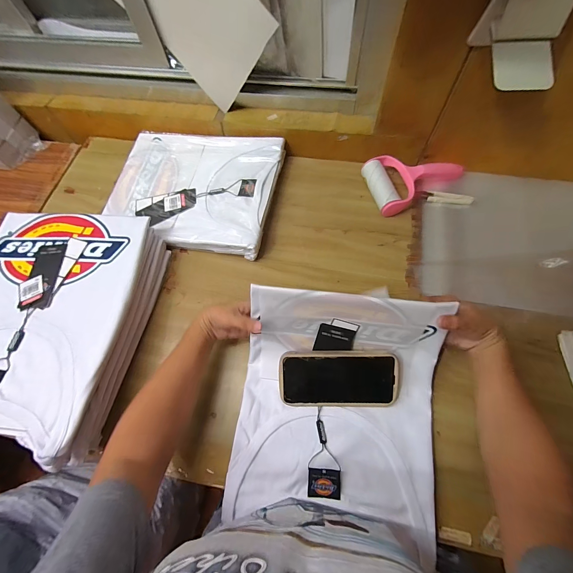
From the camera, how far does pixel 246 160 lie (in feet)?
1.861

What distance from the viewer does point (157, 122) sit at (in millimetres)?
614

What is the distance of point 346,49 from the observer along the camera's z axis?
47.5 centimetres

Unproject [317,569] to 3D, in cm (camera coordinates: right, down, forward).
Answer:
(2.3, 21.2, 21.1)

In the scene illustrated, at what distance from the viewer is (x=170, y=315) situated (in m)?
0.480

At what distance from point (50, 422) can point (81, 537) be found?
169 millimetres

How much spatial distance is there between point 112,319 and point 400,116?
0.580m

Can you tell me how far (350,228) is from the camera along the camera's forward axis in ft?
1.767

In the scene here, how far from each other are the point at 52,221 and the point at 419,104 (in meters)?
0.656

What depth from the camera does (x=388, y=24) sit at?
427mm

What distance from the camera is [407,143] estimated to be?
1.787 feet

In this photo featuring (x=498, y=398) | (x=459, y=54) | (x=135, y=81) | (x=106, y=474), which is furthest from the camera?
(x=135, y=81)

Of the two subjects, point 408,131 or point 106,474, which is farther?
point 408,131

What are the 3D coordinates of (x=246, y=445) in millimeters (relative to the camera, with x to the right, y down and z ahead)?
(-54, 216, 383)

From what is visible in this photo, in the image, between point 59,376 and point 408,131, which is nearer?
point 59,376

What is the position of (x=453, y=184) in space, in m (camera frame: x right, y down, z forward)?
(0.326, -0.199, 0.551)

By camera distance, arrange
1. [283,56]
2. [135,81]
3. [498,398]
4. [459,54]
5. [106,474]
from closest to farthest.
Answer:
1. [106,474]
2. [498,398]
3. [459,54]
4. [283,56]
5. [135,81]

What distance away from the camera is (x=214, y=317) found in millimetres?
393

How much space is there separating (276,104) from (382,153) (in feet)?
0.775

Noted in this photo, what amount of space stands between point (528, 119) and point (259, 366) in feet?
1.910

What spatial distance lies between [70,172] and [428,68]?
2.415 feet

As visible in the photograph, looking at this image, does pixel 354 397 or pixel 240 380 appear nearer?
pixel 240 380

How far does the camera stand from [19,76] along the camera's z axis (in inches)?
23.75
